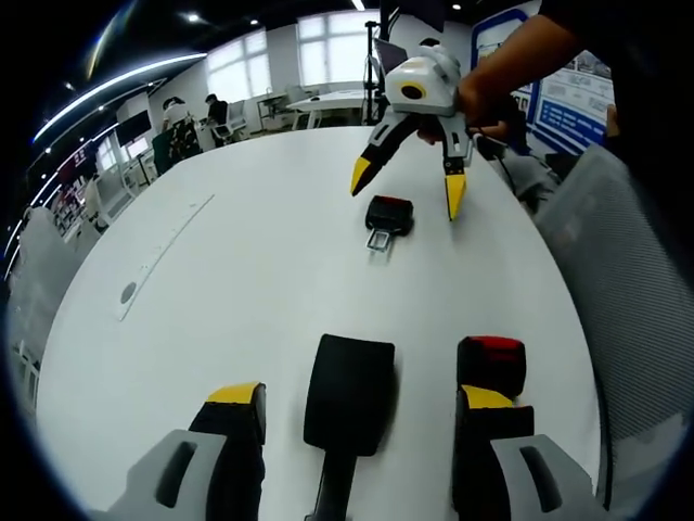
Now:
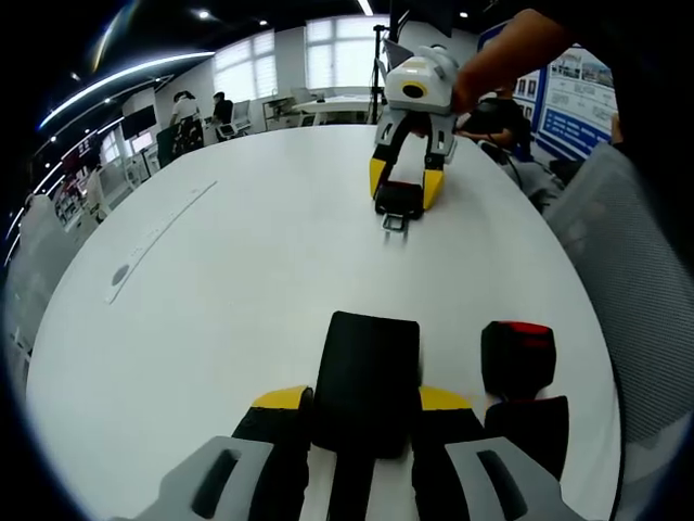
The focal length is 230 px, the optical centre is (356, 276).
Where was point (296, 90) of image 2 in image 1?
[290, 88]
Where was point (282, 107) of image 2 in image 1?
[277, 105]
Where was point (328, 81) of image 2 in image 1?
[322, 78]
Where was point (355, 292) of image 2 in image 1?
[346, 311]
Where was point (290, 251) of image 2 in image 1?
[287, 271]
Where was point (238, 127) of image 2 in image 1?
[233, 127]
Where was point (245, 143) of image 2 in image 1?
[241, 150]
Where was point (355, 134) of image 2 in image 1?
[351, 136]
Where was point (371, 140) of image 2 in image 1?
[365, 142]
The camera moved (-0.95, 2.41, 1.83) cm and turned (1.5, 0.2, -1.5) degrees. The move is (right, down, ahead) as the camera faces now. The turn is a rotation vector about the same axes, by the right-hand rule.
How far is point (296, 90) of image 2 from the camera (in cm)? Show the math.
In image 1: (290, 88)
Lens distortion: too large to triangulate
Depth: about 163.6 cm
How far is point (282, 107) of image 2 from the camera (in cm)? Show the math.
In image 1: (277, 105)
Lens distortion: too large to triangulate
Depth: about 305.5 cm
